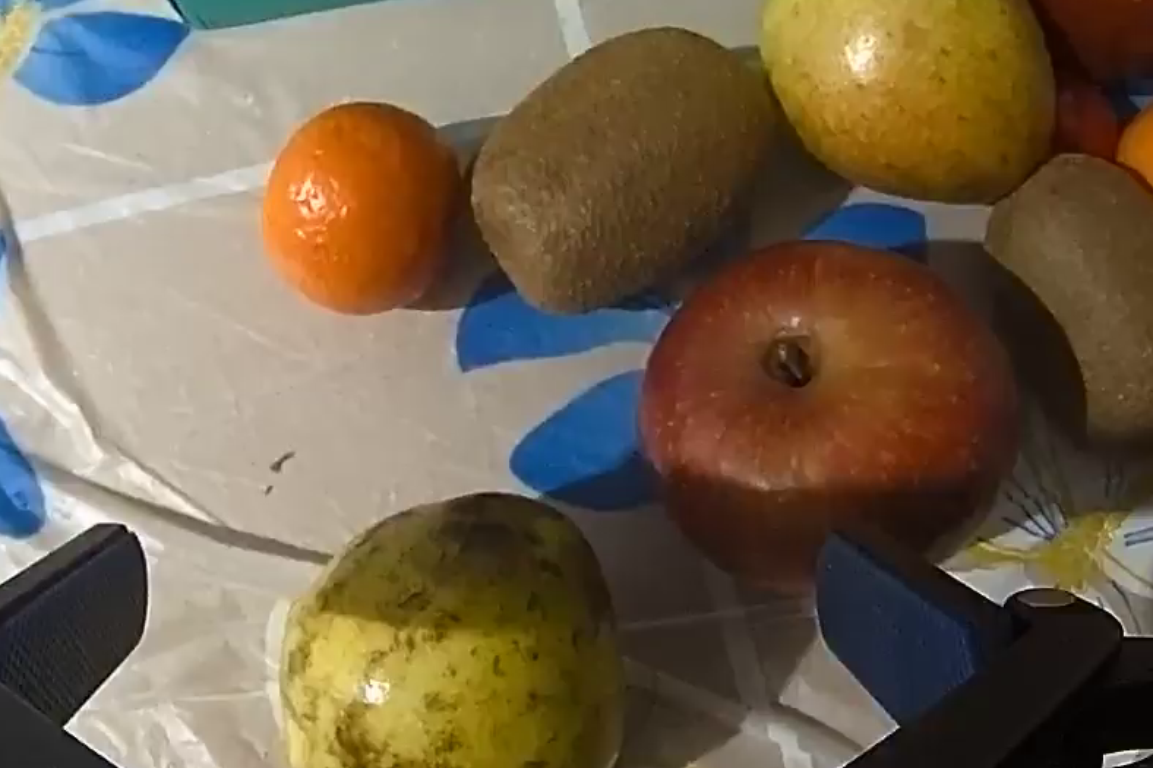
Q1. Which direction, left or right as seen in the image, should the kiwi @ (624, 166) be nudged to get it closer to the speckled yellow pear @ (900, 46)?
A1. Right

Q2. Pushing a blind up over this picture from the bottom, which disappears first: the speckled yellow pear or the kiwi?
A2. The kiwi

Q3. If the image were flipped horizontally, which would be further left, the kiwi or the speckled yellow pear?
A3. The speckled yellow pear

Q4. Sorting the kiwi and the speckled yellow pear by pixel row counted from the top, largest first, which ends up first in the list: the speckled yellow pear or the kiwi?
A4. The kiwi

